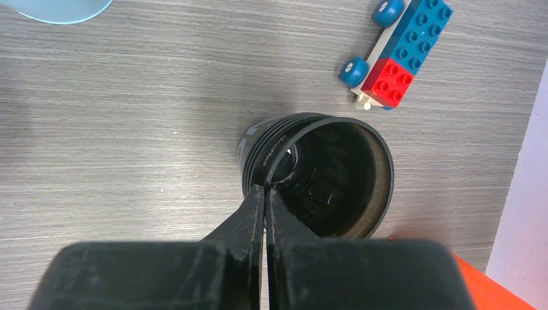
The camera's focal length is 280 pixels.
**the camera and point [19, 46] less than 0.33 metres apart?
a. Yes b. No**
a

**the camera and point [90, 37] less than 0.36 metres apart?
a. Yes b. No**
a

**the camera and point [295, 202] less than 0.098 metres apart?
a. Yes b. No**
b

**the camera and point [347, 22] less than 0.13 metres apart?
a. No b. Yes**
a

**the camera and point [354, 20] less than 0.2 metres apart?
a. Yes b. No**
b

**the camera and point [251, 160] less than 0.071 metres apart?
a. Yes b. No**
b

